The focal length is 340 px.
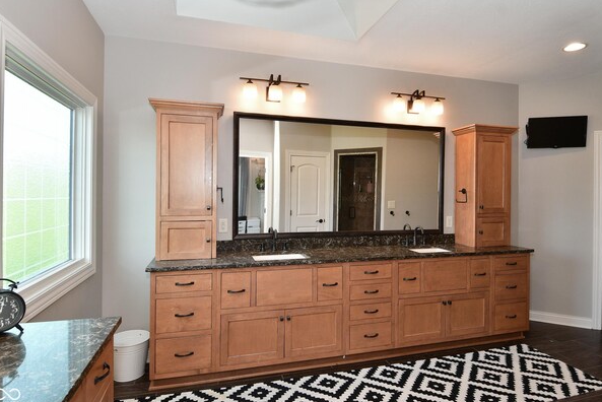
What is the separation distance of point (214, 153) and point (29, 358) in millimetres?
1841

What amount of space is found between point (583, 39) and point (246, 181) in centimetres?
303

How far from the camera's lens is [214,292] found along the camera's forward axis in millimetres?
2506

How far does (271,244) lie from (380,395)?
4.75 ft

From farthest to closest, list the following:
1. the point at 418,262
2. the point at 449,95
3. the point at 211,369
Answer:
the point at 449,95 → the point at 418,262 → the point at 211,369

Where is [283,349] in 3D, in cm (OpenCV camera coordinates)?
(-13, 113, 263)

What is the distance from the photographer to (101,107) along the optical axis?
2743 mm

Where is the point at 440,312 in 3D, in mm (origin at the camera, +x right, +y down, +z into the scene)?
(1225, 978, 3026)

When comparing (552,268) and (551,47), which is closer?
(551,47)

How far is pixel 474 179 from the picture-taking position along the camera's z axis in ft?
11.1

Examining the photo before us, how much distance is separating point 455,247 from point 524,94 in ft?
6.49

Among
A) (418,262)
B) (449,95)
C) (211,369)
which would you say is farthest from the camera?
(449,95)

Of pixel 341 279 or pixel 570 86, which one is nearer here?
pixel 341 279

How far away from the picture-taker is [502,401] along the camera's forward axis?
2.30 metres

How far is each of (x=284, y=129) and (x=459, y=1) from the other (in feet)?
5.40

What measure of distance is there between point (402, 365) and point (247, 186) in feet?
6.49

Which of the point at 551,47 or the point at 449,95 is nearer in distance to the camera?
the point at 551,47

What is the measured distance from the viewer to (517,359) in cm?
289

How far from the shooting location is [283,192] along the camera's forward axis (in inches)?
124

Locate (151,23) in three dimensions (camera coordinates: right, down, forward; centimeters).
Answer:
(-113, -134, 261)

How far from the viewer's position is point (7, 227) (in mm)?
1653

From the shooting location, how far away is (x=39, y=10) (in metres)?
1.74

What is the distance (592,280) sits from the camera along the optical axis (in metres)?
3.61
